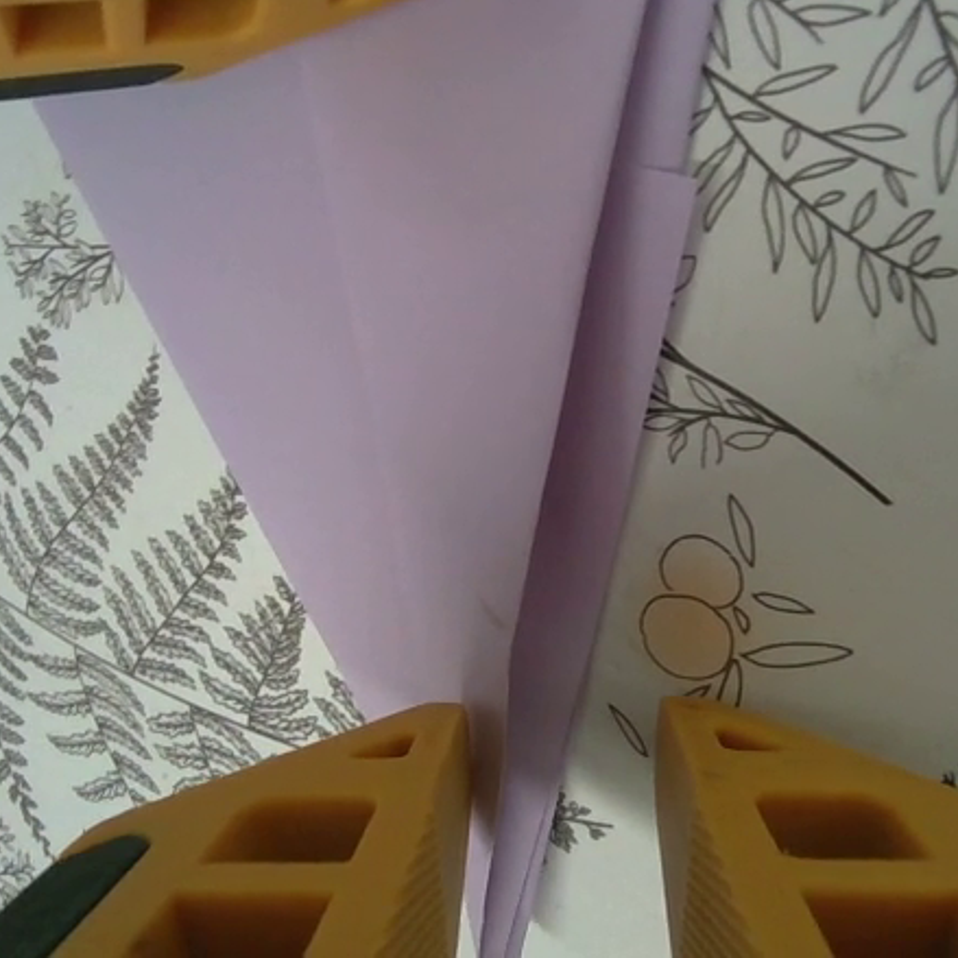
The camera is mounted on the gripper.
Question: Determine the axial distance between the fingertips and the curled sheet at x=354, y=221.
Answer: 2.8 cm.

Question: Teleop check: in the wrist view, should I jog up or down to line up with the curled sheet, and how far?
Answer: Up by 5.1 cm.

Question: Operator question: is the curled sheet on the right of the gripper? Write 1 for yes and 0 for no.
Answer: 0

